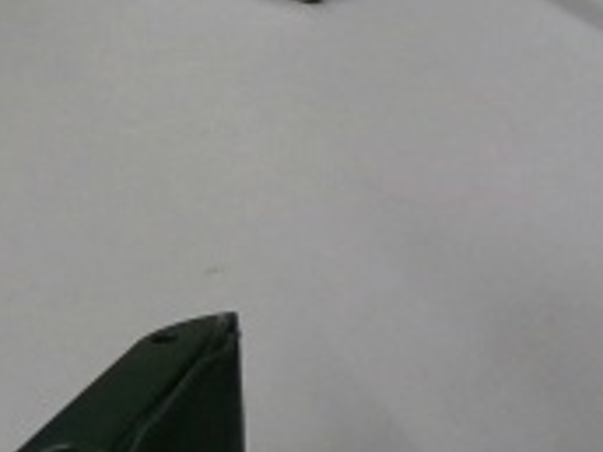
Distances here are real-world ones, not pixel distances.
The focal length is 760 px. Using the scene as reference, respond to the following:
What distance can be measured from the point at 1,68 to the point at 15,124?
2.9 centimetres

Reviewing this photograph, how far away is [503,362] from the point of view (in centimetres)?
13.8

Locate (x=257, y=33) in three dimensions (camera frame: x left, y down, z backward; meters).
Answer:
(0.011, -0.055, -0.230)

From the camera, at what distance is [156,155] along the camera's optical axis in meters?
0.201

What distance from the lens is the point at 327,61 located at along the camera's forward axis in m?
0.215

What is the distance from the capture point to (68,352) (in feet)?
0.536

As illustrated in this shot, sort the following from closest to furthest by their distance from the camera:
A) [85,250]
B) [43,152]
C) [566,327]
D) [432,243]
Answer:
1. [566,327]
2. [432,243]
3. [85,250]
4. [43,152]

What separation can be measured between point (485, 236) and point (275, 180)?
0.053 meters

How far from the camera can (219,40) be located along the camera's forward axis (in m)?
0.232

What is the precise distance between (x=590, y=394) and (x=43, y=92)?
0.170 m

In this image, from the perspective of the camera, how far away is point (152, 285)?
0.171 meters

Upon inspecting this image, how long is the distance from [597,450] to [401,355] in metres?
0.041

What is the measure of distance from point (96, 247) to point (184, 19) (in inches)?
3.55

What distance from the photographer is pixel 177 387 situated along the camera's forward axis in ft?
0.256

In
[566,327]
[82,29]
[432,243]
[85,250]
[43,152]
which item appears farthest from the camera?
[82,29]

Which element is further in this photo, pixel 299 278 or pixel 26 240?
pixel 26 240

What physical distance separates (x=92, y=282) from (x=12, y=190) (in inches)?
1.65

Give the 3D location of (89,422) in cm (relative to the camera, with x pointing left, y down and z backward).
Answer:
(1.9, 1.8, -7.1)

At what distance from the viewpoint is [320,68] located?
213mm

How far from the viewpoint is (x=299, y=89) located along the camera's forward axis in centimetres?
20.9

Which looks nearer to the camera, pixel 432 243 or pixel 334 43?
pixel 432 243

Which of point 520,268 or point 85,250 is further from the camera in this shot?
point 85,250

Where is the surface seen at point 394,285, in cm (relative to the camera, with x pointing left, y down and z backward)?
(-1.9, 1.2, -15.7)
